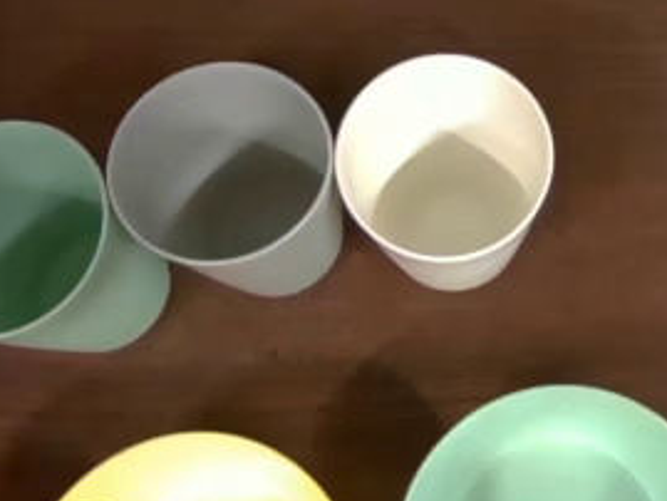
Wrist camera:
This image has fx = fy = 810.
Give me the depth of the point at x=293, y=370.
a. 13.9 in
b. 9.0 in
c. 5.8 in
a
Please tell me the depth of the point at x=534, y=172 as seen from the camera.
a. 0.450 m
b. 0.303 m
b
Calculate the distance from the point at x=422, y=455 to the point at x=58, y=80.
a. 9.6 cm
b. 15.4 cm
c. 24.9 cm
c
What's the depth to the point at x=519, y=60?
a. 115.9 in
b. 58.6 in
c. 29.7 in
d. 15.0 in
d
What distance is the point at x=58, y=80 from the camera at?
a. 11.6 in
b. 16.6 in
b
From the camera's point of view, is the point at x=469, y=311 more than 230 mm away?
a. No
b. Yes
b
